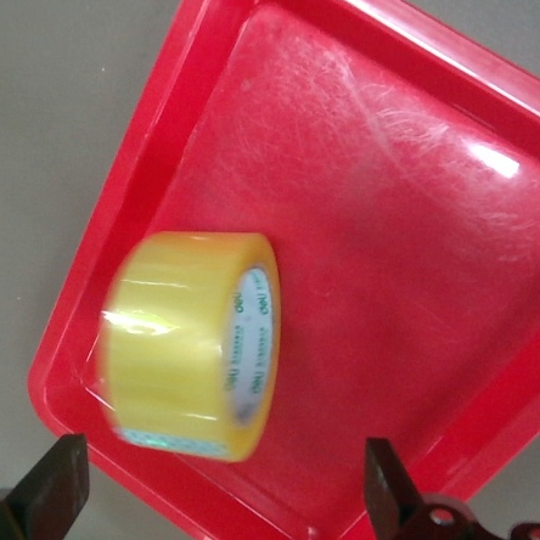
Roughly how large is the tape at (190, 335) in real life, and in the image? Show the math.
Real size: about 10.2 cm
Opposite edges: (182, 452), (196, 234)
Size in the image = sqrt((196 - 182)^2 + (452 - 234)^2) = 218 px
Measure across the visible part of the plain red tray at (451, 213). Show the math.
Real size: about 32.6 cm
Opposite edges: (198, 538), (481, 48)
Size in the image = sqrt((481 - 198)^2 + (538 - 48)^2) = 566 px
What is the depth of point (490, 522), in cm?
28.6
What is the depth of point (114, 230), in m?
0.28
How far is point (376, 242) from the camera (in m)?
0.26
